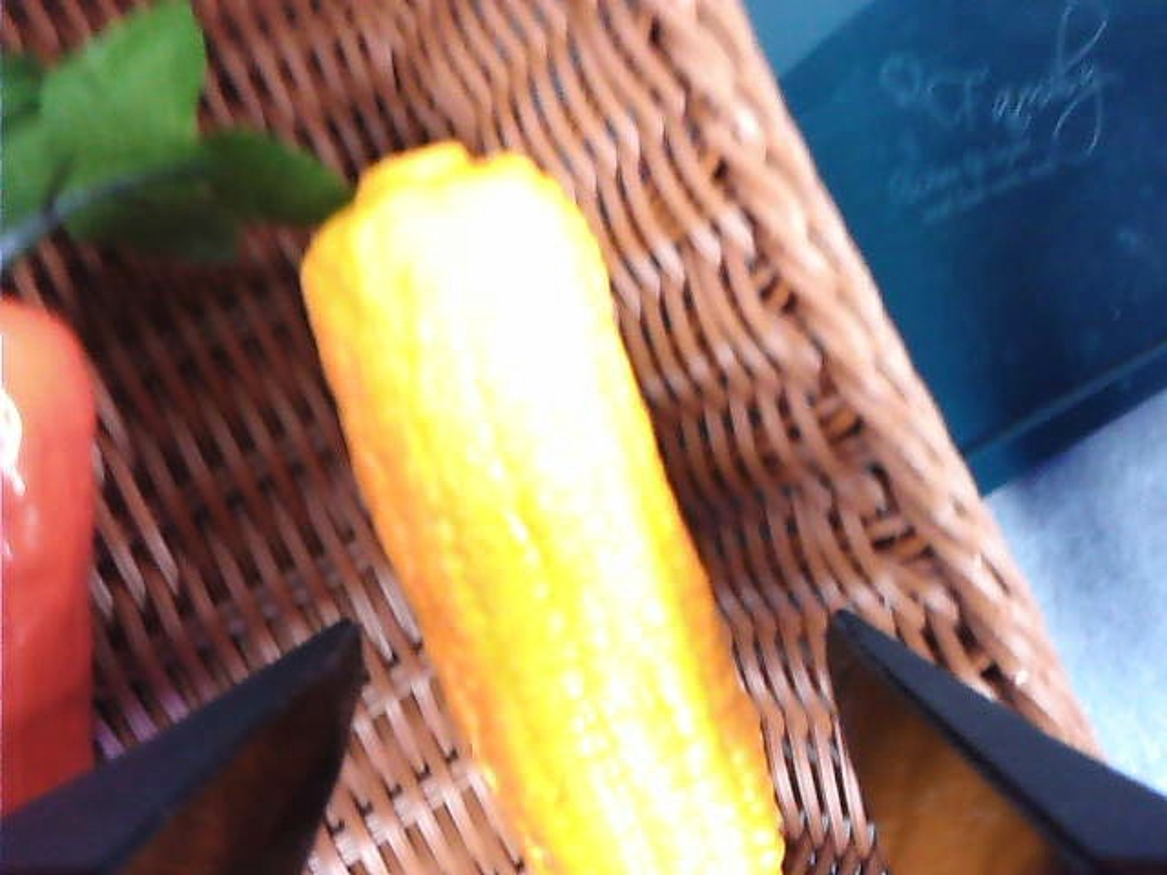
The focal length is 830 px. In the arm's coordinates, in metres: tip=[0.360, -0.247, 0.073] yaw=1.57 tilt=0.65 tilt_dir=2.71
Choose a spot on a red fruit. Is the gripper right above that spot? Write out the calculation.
Red fruit: pixel (39, 545)
Spot straight below the gripper: (603, 637)
Gap right in the picture ≈ -0.075 m
Gap up in the picture ≈ 0.012 m
Picture right, in the arm's axes = (cos(yaw), sin(yaw)) = (cos(1.57), sin(1.57)) = (0.001, 1.000)
Picture up, in the arm's axes = (-sin(yaw), cos(yaw)) = (-1.000, 0.001)
Move = gap right × picture right + gap up × picture up = -0.075 × (0.001, 1.000) + 0.012 × (-1.000, 0.001) = (-0.012, -0.075) m
New position = tip + move = (0.360, -0.247) + (-0.012, -0.075) = (0.348, -0.322) m
Distance to move = √((-0.012)² + (-0.075)²) = 0.076 m
Lined up (within 0.02 m)? 0.076 ≥ 0.02, so no
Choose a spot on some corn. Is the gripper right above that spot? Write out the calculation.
Corn: pixel (538, 545)
Spot straight below the gripper: (603, 637)
Gap right in the picture ≈ -0.012 m
Gap up in the picture ≈ 0.012 m
Picture right, in the arm's axes = (cos(yaw), sin(yaw)) = (cos(1.57), sin(1.57)) = (0.001, 1.000)
Picture up, in the arm's axes = (-sin(yaw), cos(yaw)) = (-1.000, 0.001)
Move = gap right × picture right + gap up × picture up = -0.012 × (0.001, 1.000) + 0.012 × (-1.000, 0.001) = (-0.012, -0.012) m
New position = tip + move = (0.360, -0.247) + (-0.012, -0.012) = (0.348, -0.259) m
Distance to move = √((-0.012)² + (-0.012)²) = 0.017 m
Lined up (within 0.02 m)? 0.017 < 0.02, so yes
